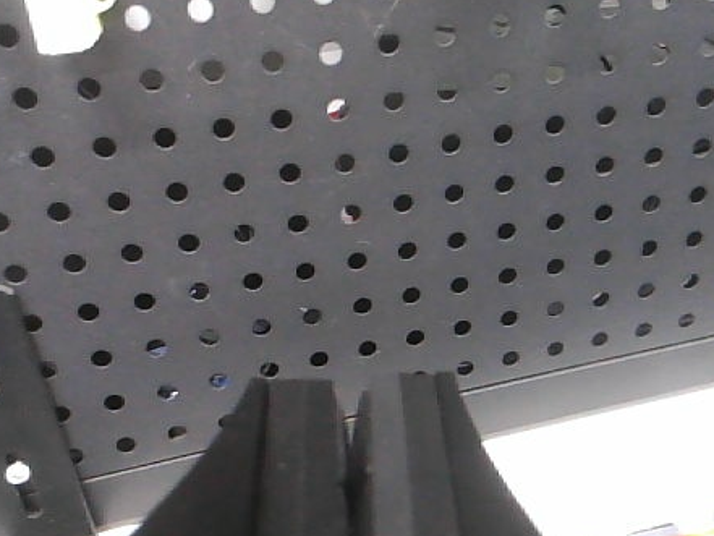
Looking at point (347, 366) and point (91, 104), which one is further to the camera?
point (347, 366)

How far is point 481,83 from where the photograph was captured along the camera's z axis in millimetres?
226

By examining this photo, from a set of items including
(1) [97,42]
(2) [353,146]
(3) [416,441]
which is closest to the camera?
(3) [416,441]

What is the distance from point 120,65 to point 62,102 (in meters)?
0.018

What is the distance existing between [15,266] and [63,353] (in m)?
0.034

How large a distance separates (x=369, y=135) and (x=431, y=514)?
15.8cm

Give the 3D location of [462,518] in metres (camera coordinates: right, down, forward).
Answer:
(0.010, 0.025, 0.080)

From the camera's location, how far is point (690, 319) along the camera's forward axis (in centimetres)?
28.4

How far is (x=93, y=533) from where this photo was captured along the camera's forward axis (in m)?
0.245

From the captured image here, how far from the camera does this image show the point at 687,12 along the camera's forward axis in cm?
22.5

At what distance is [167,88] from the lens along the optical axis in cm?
20.8

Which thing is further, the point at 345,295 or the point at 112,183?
the point at 345,295

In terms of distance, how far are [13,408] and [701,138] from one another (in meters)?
0.228

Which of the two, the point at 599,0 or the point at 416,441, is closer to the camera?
the point at 416,441

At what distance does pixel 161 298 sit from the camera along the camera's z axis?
0.776ft

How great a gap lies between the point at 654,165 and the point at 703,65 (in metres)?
0.033

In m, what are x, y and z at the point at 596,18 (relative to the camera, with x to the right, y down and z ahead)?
(0.068, -0.071, 0.224)

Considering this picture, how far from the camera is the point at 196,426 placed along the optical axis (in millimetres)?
257

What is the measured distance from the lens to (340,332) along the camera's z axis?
0.831 ft

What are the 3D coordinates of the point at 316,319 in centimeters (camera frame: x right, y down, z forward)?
(-1.3, 1.6, 25.3)

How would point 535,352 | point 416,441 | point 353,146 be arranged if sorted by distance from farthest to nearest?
point 535,352 → point 353,146 → point 416,441

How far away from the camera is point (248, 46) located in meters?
0.208

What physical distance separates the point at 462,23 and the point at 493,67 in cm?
1.7
